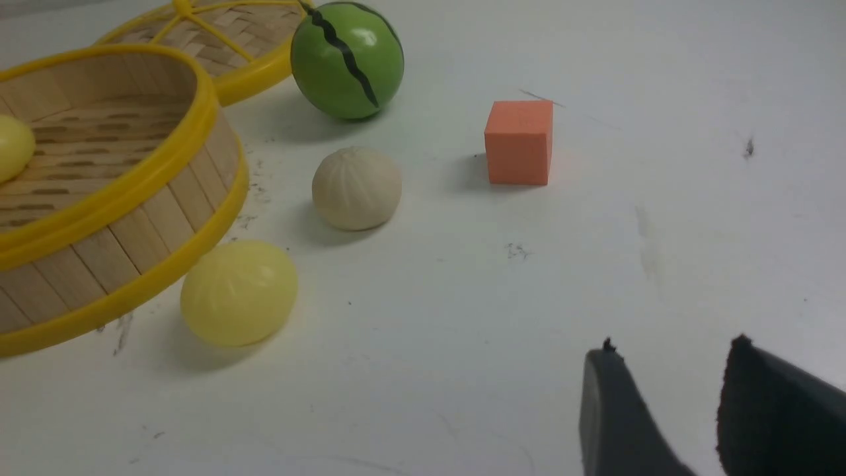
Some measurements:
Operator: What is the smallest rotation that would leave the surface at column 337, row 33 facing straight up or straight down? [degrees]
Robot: Roughly 37 deg
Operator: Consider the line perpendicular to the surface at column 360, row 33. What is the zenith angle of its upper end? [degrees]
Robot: Roughly 44 deg
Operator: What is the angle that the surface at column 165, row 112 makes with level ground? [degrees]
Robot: Roughly 7 deg
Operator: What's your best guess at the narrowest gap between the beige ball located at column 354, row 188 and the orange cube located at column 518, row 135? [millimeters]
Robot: Roughly 50 mm
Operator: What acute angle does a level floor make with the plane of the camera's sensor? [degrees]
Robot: Roughly 48 deg
